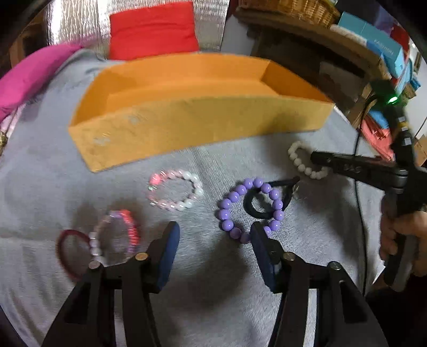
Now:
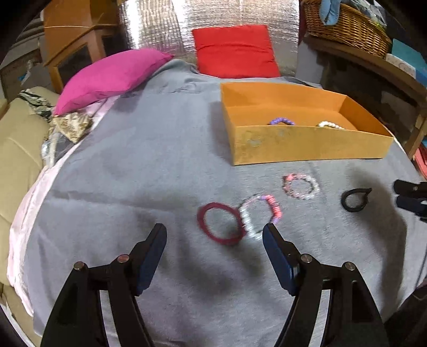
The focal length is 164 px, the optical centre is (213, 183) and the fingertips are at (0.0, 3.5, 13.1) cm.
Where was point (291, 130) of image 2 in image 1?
[148, 113]
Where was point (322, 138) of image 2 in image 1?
[207, 113]
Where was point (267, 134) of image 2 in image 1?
[113, 127]
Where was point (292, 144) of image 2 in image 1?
[157, 131]
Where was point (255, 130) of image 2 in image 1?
[94, 126]
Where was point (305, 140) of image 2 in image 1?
[178, 121]
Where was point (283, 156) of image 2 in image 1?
[151, 149]
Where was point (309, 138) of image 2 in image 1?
[183, 117]
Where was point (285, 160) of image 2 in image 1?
[158, 152]
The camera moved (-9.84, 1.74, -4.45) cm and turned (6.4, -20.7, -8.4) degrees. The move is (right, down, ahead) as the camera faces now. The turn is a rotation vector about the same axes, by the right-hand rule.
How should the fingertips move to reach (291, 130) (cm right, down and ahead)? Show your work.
Match in image 1: (148, 113)
Lens distortion: too large to triangulate
Depth ≈ 18.1 cm
Right of the camera ≈ 9.8 cm
Down from the camera ≈ -6.6 cm
Offset = (right, down, depth) - fingertips = (9.8, -6.6, 18.1) - (0.0, 3.5, 13.1) = (9.8, -10.1, 5.0) cm
If I closed now, would that point be between the fingertips? no
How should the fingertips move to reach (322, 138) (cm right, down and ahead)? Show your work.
Match in image 1: (207, 113)
Lens distortion: too large to triangulate
Depth ≈ 18.7 cm
Right of the camera ≈ 15.4 cm
Down from the camera ≈ -6.3 cm
Offset = (right, down, depth) - fingertips = (15.4, -6.3, 18.7) - (0.0, 3.5, 13.1) = (15.4, -9.8, 5.6) cm
If I closed now, would that point be between the fingertips? no
